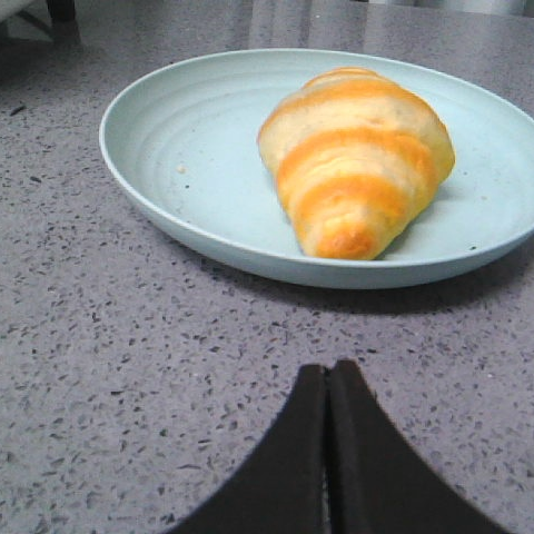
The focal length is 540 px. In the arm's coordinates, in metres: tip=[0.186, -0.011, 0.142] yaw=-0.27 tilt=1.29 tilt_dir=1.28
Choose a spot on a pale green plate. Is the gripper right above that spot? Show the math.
Pale green plate: pixel (177, 146)
Spot straight below the gripper: (332, 500)
Offset right in the image ≈ -0.074 m
Offset up in the image ≈ 0.173 m
Image right, in the arm's axes = (cos(yaw), sin(yaw)) = (cos(-0.27), sin(-0.27)) = (0.964, -0.267)
Image up, in the arm's axes = (-sin(yaw), cos(yaw)) = (0.267, 0.964)
Move = offset right × image right + offset up × image up = -0.074 × (0.964, -0.267) + 0.173 × (0.267, 0.964) = (-0.025, 0.187) m
Target = tip + move = (0.186, -0.011) + (-0.025, 0.187) = (0.161, 0.176) m
Length of the move = √((-0.025)² + 0.187²) = 0.189 m
Lined up (within 0.02 m)? 0.189 ≥ 0.02, so no
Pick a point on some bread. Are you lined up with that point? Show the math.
Bread: pixel (354, 156)
Spot straight below the gripper: (332, 500)
Offset right in the image ≈ 0.008 m
Offset up in the image ≈ 0.112 m
Image right, in the arm's axes = (cos(yaw), sin(yaw)) = (cos(-0.27), sin(-0.27)) = (0.964, -0.267)
Image up, in the arm's axes = (-sin(yaw), cos(yaw)) = (0.267, 0.964)
Move = offset right × image right + offset up × image up = 0.008 × (0.964, -0.267) + 0.112 × (0.267, 0.964) = (0.038, 0.106) m
Target = tip + move = (0.186, -0.011) + (0.038, 0.106) = (0.224, 0.095) m
Length of the move = √(0.038² + 0.106²) = 0.113 m
Lined up (within 0.02 m)? 0.113 ≥ 0.02, so no
